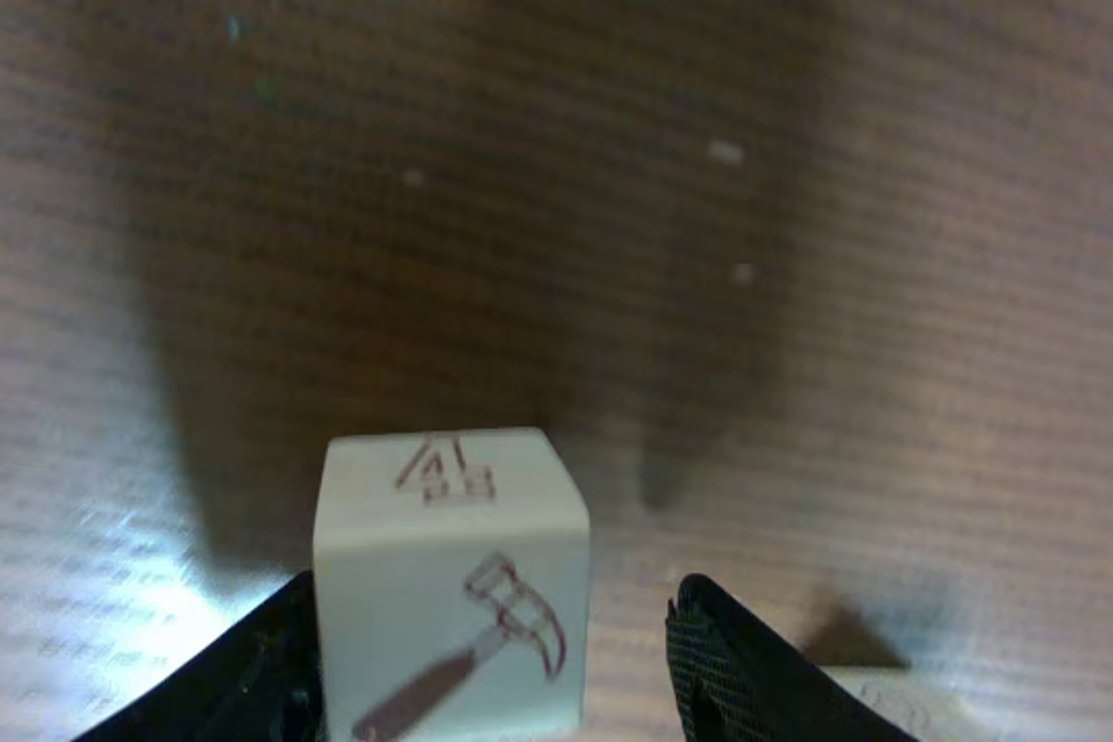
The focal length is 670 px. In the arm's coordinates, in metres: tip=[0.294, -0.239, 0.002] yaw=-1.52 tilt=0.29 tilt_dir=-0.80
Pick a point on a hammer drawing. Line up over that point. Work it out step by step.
Hammer drawing: pixel (528, 625)
Spot straight below the gripper: (498, 609)
Offset right in the image ≈ 0.000 m
Offset up in the image ≈ 0.010 m, ignoring height (the point only appears below the landing spot because of the viewpoint)
Image right, in the arm's axes = (cos(yaw), sin(yaw)) = (cos(-1.52), sin(-1.52)) = (0.051, -0.999)
Image up, in the arm's axes = (-sin(yaw), cos(yaw)) = (0.999, 0.051)
Move = offset right · image right + offset up · image up = 0.000 · (0.051, -0.999) + 0.010 · (0.999, 0.051) = (0.010, 0.001) m
Target = tip + move = (0.294, -0.239) + (0.010, 0.001) = (0.304, -0.238) m
Distance to move = √(0.010² + 0.001²) = 0.010 m
Lined up before the move (within 0.02 m)? 0.010 < 0.02, so yes
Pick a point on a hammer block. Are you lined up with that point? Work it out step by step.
Hammer block: pixel (450, 559)
Spot straight below the gripper: (498, 609)
Offset right in the image ≈ -0.009 m
Offset up in the image ≈ 0.018 m
Image right, in the arm's axes = (cos(yaw), sin(yaw)) = (cos(-1.52), sin(-1.52)) = (0.051, -0.999)
Image up, in the arm's axes = (-sin(yaw), cos(yaw)) = (0.999, 0.051)
Move = offset right · image right + offset up · image up = -0.009 · (0.051, -0.999) + 0.018 · (0.999, 0.051) = (0.018, 0.010) m
Target = tip + move = (0.294, -0.239) + (0.018, 0.010) = (0.312, -0.229) m
Distance to move = √(0.018² + 0.010²) = 0.021 m
Lined up (within 0.02 m)? 0.021 ≥ 0.02, so no
